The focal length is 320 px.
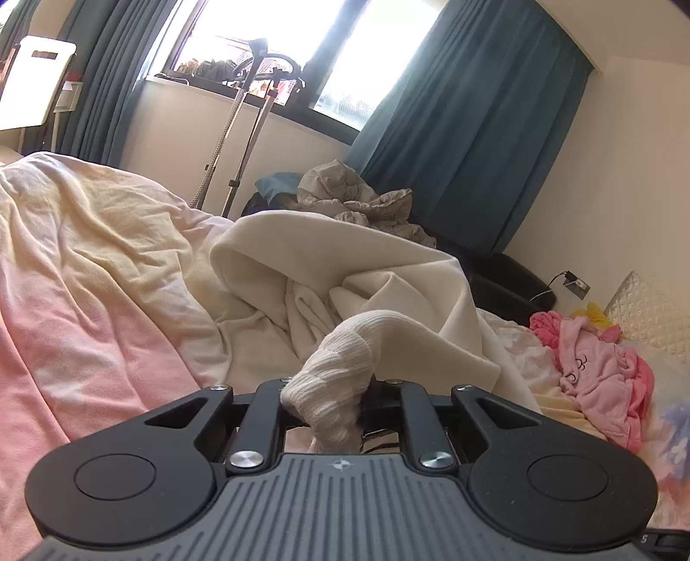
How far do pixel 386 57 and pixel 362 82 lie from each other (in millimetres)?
214

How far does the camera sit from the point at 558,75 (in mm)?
1414

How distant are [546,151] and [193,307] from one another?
2.257 meters

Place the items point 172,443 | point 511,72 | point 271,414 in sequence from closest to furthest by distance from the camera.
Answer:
point 172,443 → point 271,414 → point 511,72

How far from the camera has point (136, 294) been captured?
0.267 metres

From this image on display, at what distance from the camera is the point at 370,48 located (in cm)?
143.8

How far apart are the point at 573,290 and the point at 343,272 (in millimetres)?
1602

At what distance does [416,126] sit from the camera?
150.0 cm

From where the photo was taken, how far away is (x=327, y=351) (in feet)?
0.346

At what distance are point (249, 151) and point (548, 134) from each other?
186.2 cm

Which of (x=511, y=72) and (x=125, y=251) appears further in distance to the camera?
(x=511, y=72)

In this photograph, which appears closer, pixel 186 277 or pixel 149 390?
pixel 149 390

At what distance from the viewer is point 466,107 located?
1.501 m

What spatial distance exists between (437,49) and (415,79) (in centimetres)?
23.8

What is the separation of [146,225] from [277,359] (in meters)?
0.231

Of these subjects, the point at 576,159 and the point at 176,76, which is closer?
the point at 176,76

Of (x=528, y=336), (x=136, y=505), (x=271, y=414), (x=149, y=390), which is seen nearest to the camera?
(x=136, y=505)

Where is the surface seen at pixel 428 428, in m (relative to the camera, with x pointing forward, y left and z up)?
(0.072, -0.021, -0.034)

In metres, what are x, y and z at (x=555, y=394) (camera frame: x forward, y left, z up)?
(0.605, -0.499, -0.246)

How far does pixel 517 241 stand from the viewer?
1930 mm

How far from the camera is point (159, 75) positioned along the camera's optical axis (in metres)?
1.213

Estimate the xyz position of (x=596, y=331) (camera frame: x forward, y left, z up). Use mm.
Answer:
(814, -836, -140)

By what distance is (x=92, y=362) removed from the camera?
18.5 cm
